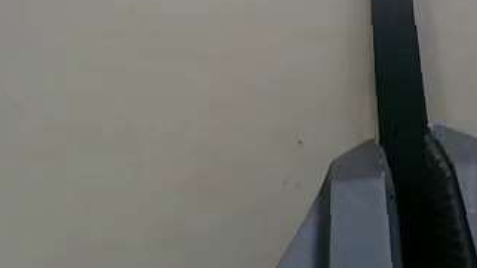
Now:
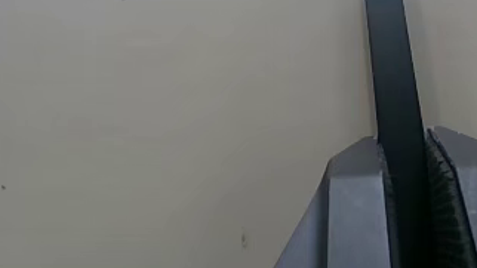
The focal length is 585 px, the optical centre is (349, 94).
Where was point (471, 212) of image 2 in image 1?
on the gripper
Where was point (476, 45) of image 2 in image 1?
out of view
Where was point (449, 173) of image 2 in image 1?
on the gripper
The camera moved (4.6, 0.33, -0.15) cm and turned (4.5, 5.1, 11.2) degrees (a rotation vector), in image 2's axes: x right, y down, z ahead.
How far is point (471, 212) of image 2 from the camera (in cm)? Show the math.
Match in image 1: it moves with the camera, so can't triangulate
Estimated depth ≈ 7.1 cm
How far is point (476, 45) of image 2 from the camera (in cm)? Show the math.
Match in image 1: out of view, so can't triangulate
Estimated depth ≈ 12.4 cm
